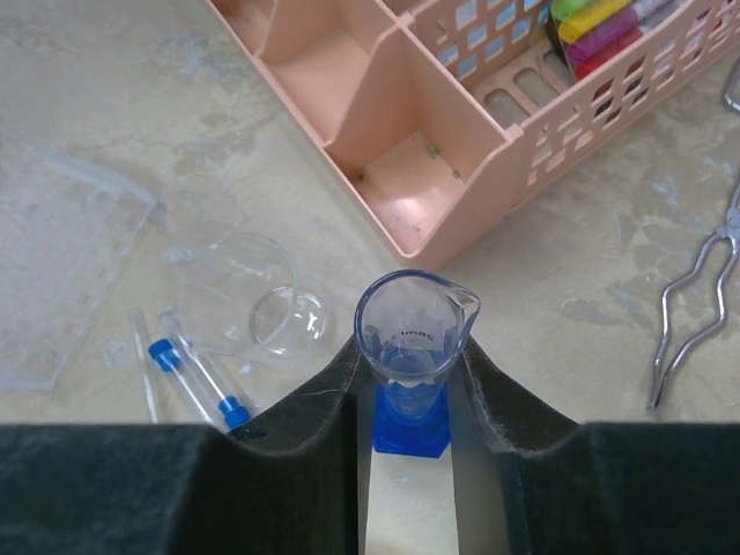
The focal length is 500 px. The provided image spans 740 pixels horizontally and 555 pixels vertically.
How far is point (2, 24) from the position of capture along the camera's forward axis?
41.7 cm

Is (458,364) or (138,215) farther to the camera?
(138,215)

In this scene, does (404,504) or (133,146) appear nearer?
(404,504)

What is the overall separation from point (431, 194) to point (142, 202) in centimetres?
19.0

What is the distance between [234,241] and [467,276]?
14.7 centimetres

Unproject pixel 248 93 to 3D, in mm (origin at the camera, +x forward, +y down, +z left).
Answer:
(354, -126, 82)

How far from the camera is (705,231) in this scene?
0.27 meters

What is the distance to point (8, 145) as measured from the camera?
38.0 cm

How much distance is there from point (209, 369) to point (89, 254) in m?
0.12

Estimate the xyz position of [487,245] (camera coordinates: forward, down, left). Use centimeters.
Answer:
(28.9, -1.9, -6.9)

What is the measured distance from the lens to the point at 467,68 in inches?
11.72

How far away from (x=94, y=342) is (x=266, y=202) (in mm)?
135

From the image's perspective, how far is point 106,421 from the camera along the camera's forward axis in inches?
11.99

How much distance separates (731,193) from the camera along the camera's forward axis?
10.60 inches

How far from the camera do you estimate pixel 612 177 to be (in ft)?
0.94

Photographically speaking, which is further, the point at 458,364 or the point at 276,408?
the point at 458,364

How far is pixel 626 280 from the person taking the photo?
0.27 meters

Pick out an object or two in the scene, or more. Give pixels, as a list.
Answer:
- clear funnel (253, 303)
- clear measuring cylinder (416, 331)
